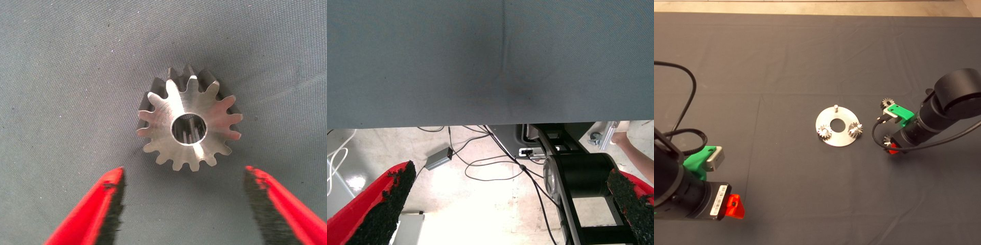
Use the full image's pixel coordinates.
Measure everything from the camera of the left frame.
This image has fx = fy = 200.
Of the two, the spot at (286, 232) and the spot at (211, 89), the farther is the spot at (211, 89).
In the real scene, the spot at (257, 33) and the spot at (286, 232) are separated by 9.2 cm, point to point.
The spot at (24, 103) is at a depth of 12.6 cm.
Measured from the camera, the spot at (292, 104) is 11.7 cm away.
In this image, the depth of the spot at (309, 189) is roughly 14.3 cm.
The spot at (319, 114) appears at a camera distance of 11.8 cm.
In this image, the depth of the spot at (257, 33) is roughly 10.3 cm.
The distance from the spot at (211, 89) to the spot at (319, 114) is 7.8 cm.
